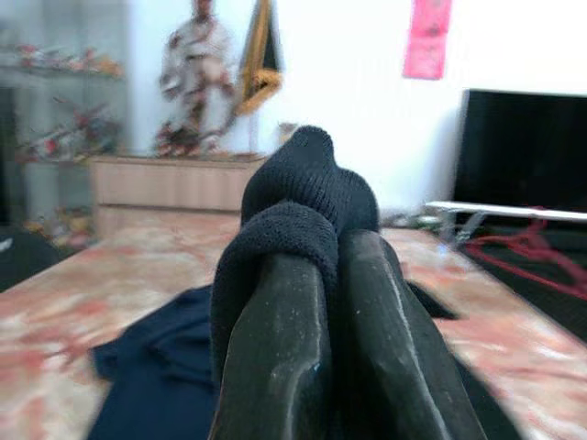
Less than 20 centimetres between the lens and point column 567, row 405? No
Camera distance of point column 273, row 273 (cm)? 7.0 centimetres from the camera.
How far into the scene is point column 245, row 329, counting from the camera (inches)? 2.4 inches or so.
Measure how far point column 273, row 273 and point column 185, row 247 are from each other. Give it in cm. It comes to 80.6 centimetres.
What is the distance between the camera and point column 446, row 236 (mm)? It's about 1028 millimetres away.
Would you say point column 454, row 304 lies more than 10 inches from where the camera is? Yes
